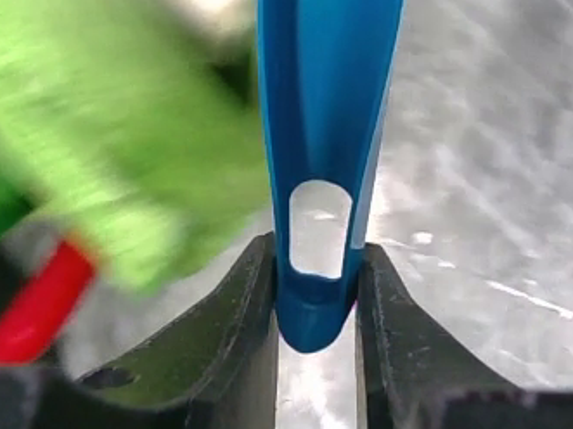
Measured in 3D, the distance from the surface at <225, 137> to the surface at <561, 147> is nineteen centimetres.
The distance separating the surface at <156, 225> and the surface at <338, 243> is roughly twelve centimetres.
The surface at <331, 172> sits twelve centimetres from the camera.
The range from the camera to the surface at <156, 225> is twenty-four centimetres.
The range from the camera to the surface at <561, 147> is thirty-four centimetres.
The camera sees the surface at <338, 243> at a depth of thirteen centimetres.
Going straight from the surface at <331, 172> to the surface at <433, 109> covers twenty-five centimetres.
